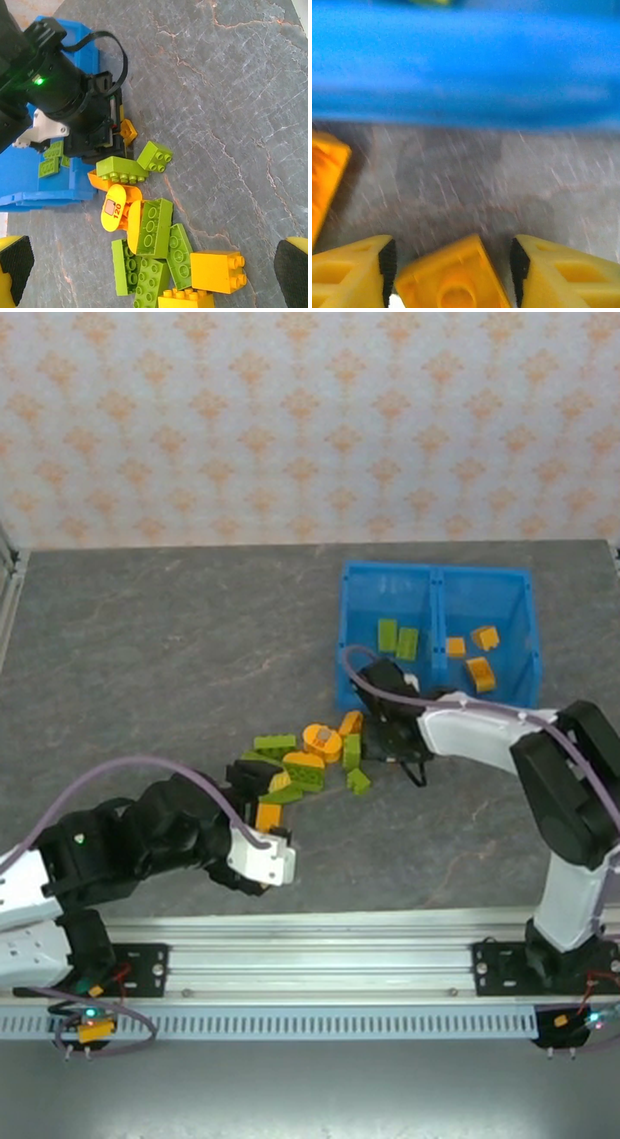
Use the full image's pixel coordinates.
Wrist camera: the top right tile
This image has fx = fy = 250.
1. My fingers vs the small orange lego at (450, 286): how far apart, left to right?
left by 0.001 metres
2. camera to the small orange lego at (450, 286) distance pls
0.080 metres
3. Tell me the up/down offset of the small orange lego at (450, 286) relative to the end effector's line of sight in the wrist image.
down by 0.001 metres
